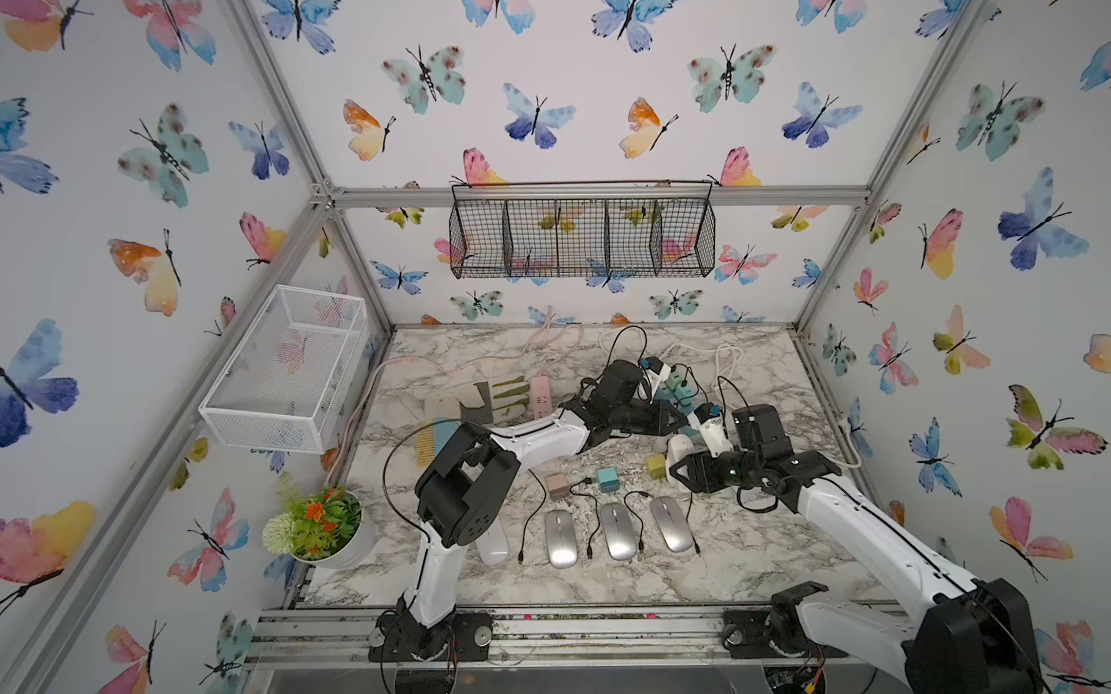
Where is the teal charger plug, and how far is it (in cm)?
(609, 479), 91.8 cm
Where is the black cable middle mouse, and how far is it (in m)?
(648, 494), 0.918 m
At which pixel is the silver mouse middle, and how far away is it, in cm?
(616, 523), 85.8 cm
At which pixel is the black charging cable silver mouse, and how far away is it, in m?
(588, 480), 0.942 m
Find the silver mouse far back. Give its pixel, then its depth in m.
(673, 528), 0.861 m
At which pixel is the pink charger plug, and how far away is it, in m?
(558, 483), 0.922 m
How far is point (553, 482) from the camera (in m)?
0.93
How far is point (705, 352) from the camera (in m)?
1.17
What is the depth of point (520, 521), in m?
0.89
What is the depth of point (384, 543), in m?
0.85
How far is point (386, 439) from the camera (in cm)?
100.6
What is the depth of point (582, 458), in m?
0.98
